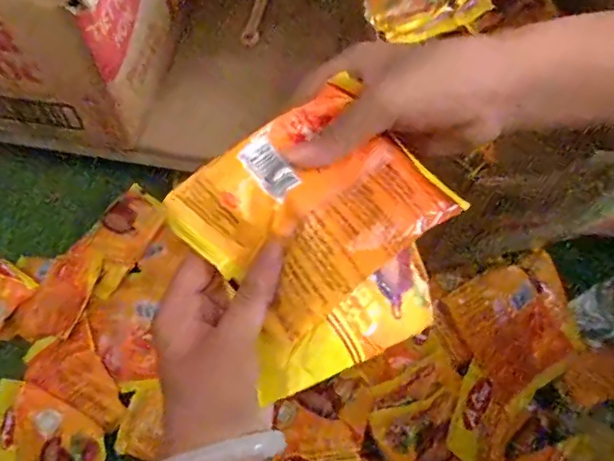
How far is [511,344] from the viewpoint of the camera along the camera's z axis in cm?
51.9

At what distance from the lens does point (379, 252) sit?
0.804 feet

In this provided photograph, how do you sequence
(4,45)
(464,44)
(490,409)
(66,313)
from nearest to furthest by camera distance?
1. (464,44)
2. (4,45)
3. (490,409)
4. (66,313)

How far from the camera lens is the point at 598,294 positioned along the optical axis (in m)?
0.596

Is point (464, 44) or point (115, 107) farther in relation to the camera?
point (115, 107)

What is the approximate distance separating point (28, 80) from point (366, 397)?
45.9 cm

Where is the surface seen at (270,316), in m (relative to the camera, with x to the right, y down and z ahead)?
(-0.019, 0.045, 0.254)

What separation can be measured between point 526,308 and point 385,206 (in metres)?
0.348

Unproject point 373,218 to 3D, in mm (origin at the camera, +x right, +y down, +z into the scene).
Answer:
(34, -6, 250)

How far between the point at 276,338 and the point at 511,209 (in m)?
0.387

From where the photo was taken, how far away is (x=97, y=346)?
54.5 centimetres

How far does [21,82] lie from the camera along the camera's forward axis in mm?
492

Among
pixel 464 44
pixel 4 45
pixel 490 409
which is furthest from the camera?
pixel 490 409

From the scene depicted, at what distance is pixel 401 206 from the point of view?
25.2 centimetres

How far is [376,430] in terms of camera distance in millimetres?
464

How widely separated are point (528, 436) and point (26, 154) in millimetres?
684

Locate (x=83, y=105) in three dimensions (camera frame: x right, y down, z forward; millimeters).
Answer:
(-232, -129, 508)

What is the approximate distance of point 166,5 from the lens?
534 mm

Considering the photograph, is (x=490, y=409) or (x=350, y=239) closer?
(x=350, y=239)

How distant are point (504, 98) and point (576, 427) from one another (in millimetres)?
426

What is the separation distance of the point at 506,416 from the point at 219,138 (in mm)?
441

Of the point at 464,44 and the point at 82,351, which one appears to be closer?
the point at 464,44

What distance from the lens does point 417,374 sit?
497mm
